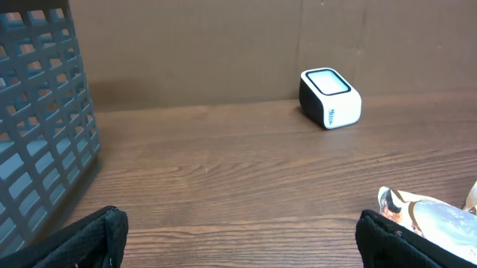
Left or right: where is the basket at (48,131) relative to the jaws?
left
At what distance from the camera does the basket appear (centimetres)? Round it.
roughly 27 cm
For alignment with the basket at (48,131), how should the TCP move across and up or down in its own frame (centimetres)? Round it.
left by 21 cm and down by 4 cm
